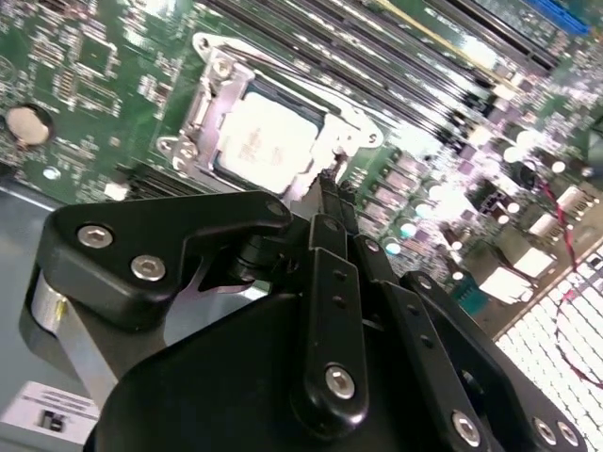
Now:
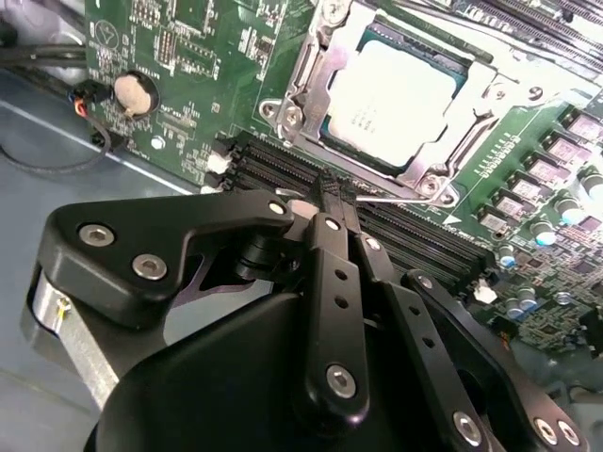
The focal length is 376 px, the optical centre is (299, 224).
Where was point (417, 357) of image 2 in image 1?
on the gripper
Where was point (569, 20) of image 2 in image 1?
[387, 90]
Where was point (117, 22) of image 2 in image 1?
[14, 58]
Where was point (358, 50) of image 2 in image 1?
[242, 99]
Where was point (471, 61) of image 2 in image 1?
[326, 112]
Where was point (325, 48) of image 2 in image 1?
[215, 96]
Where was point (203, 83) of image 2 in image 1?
[103, 119]
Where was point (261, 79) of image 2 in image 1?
[159, 118]
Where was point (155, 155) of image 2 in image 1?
[48, 186]
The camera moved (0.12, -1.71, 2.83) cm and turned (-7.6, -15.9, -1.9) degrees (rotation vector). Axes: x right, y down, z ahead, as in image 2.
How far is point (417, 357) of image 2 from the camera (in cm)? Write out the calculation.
In image 1: it moves with the camera, so can't triangulate
Depth ≈ 7.6 cm
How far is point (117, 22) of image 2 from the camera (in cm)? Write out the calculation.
In image 1: (14, 58)
Lens distortion: small
Corrected for the turn = (14, 58) rotated by (7.6, 15.9, 1.9) degrees = (146, 18)
Parallax in x = 146 − 117 = 29 px
Pixels from centre = 146 − 299 = -153 px
Depth = (focal length × move right − pixels from centre × move ahead) ÷ parallax = (376 × 0.12 − (-153) × 2.83) ÷ 29 = (45.12 − (-432.99)) ÷ 29 = 478.11 ÷ 29 = 16.5 cm
